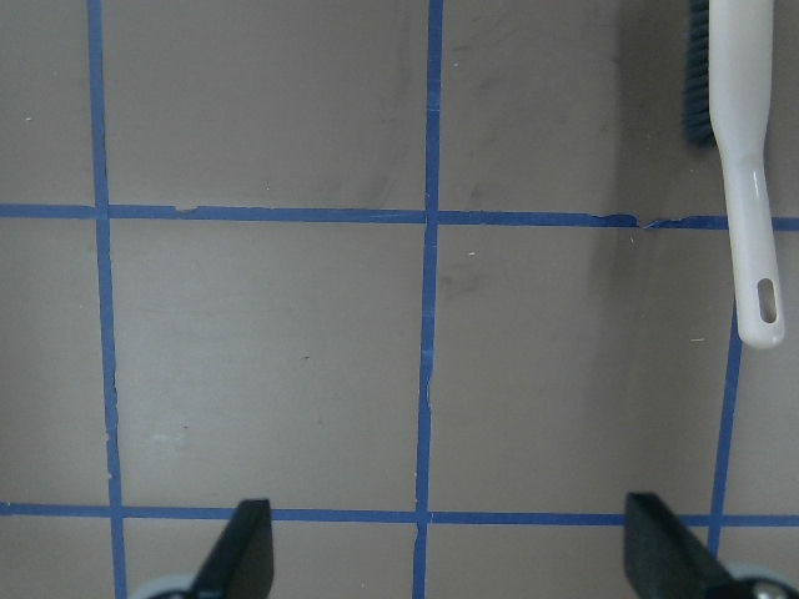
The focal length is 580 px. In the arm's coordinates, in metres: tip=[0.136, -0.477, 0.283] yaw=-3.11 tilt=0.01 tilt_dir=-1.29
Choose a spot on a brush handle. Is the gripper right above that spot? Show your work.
Brush handle: at (742, 24)
Where the gripper would land: (420, 344)
Gap right in the picture: about 0.203 m
Gap up in the picture: about 0.212 m
Picture right, in the arm's axes = (cos(yaw), sin(yaw)) = (cos(-3.11), sin(-3.11)) = (-1.000, -0.032)
Picture up, in the arm's axes = (-sin(yaw), cos(yaw)) = (0.032, -1.000)
Move = gap right * picture right + gap up * picture up = 0.203 * (-1.000, -0.032) + 0.212 * (0.032, -1.000) = (-0.196, -0.218) m
Goal = tip + move = (0.136, -0.477) + (-0.196, -0.218) = (-0.060, -0.695) m
Distance to move = sqrt((-0.196)^2 + (-0.218)^2) = 0.293 m
Lined up (within 0.02 m)? 0.293 >= 0.02, so no
